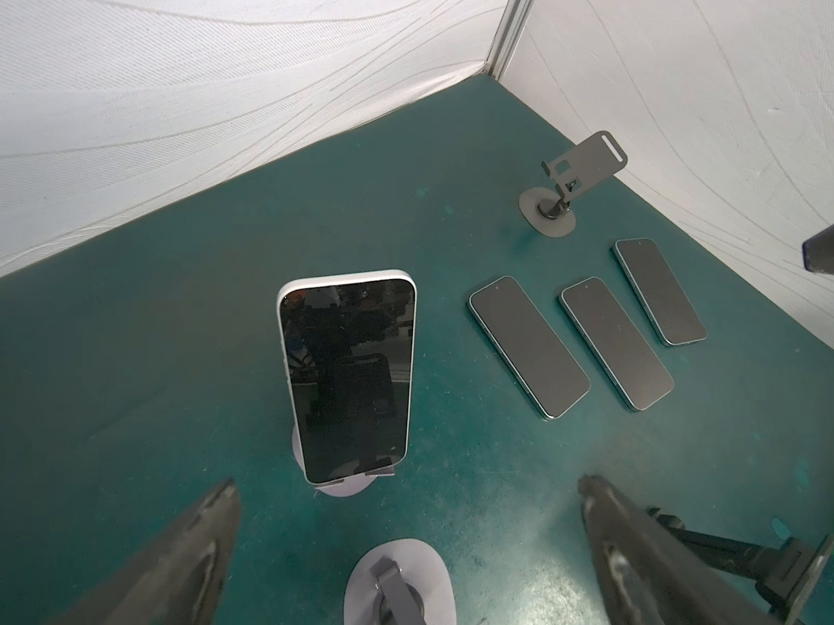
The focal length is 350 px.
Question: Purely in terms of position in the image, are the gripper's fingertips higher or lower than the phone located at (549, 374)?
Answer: Lower.

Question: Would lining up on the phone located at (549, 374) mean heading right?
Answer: Yes.

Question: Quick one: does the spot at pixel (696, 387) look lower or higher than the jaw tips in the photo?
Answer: Higher.

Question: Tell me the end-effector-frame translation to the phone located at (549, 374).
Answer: 5.8 in to the right / 5.6 in down / 9.2 in forward.

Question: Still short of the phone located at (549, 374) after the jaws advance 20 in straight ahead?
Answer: No.

